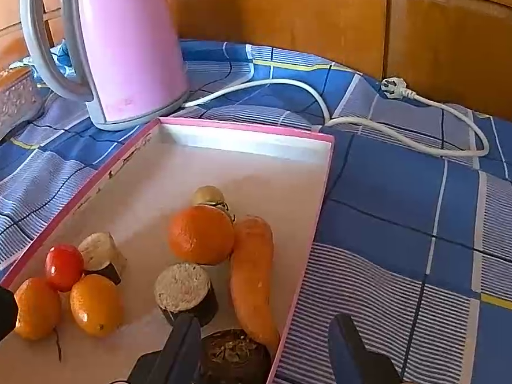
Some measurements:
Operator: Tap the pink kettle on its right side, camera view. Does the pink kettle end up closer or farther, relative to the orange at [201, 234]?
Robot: farther
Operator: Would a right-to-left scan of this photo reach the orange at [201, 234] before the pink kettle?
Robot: yes
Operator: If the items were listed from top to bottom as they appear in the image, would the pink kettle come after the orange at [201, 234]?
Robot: no
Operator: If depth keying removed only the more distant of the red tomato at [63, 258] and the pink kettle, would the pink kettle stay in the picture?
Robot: no
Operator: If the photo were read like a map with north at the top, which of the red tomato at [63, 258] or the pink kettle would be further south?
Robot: the red tomato
